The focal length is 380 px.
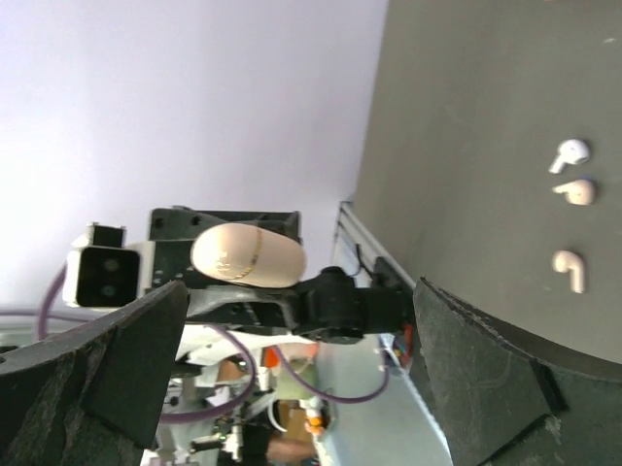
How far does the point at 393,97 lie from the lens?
1.880 ft

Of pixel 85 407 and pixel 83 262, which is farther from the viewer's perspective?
pixel 83 262

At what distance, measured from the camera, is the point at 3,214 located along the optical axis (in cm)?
63.5

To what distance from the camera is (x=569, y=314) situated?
28.8 centimetres

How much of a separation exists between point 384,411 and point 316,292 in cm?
26.4

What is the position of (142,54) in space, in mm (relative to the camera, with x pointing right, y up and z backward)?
(-263, 283, -589)

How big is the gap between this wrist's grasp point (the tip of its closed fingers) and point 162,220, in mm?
145

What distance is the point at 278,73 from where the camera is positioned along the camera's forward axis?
646 mm

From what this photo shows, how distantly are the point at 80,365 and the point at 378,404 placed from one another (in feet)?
1.99

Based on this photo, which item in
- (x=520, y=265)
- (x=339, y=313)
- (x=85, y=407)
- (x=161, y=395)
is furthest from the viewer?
(x=339, y=313)

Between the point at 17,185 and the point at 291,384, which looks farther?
the point at 291,384

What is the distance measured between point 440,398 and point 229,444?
289.6 cm

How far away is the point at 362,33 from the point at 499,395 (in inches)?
26.85

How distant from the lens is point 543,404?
69mm

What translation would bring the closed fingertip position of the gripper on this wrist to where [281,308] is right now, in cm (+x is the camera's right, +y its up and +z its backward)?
(-1.5, -2.6, -9.7)

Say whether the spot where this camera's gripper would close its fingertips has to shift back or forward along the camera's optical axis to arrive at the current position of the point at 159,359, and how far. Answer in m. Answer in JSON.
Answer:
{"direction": "back", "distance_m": 0.030}

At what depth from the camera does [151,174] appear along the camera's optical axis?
26.25 inches

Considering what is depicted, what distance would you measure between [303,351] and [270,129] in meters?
0.52

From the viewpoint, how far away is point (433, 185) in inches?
18.40

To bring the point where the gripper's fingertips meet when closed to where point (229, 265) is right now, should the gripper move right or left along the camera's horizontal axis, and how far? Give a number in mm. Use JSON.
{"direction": "left", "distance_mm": 29}

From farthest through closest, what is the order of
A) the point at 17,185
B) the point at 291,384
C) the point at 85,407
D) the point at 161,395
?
the point at 291,384 > the point at 17,185 > the point at 161,395 > the point at 85,407

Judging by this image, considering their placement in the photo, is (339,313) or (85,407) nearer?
(85,407)

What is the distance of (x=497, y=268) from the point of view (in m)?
0.36

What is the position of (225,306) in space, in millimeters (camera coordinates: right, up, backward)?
(-54, -44, -241)

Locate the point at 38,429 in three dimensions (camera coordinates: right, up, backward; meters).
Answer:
(-0.047, -0.033, -0.065)

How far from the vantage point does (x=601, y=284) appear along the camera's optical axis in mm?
265

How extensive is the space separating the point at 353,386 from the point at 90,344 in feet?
2.29
